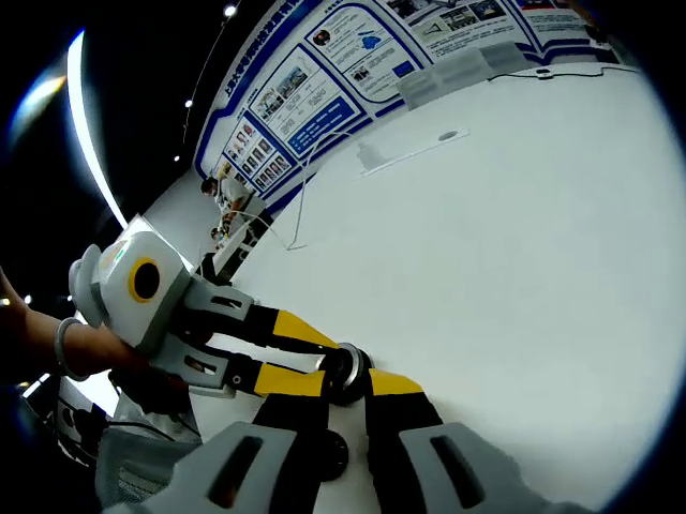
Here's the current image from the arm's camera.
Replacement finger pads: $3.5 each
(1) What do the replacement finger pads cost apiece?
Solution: They cost $3.5 each.
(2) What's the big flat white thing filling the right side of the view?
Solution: a white tabletop
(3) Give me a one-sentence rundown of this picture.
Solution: Two grippers with yellow-and-black fingers meet around a small round metallic object over a white surface, with a person and a wall of display panels in the background.
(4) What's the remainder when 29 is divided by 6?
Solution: The remainder is 5.
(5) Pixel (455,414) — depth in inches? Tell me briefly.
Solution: It's about 3.5 in away.
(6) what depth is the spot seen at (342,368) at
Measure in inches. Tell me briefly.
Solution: Depth: 5.4 in.
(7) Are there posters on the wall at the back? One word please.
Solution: Yes
